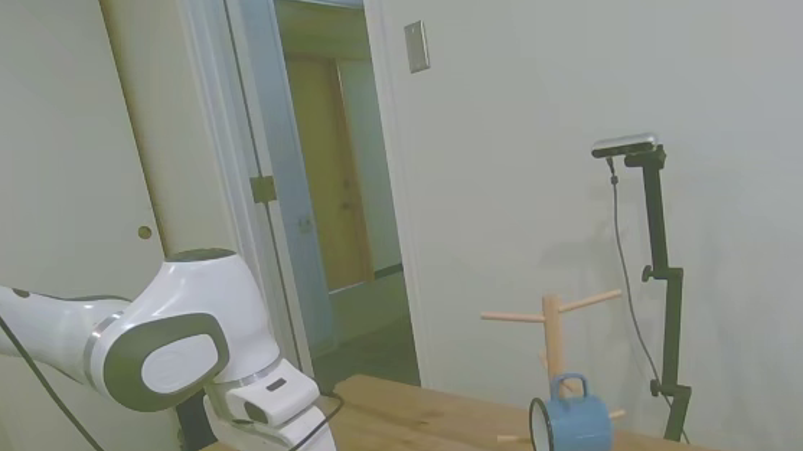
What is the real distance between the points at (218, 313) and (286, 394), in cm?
10.7
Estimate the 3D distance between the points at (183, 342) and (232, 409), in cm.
11.1
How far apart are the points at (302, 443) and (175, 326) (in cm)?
17.1
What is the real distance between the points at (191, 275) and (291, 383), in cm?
15.0
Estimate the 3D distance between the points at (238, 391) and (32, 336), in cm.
19.2
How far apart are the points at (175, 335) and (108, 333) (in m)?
0.059
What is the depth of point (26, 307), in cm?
52.8
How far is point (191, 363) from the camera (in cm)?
52.7
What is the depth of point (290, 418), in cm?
58.5
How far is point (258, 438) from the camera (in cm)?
64.3
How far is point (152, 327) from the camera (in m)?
0.508
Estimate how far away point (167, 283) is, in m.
0.541
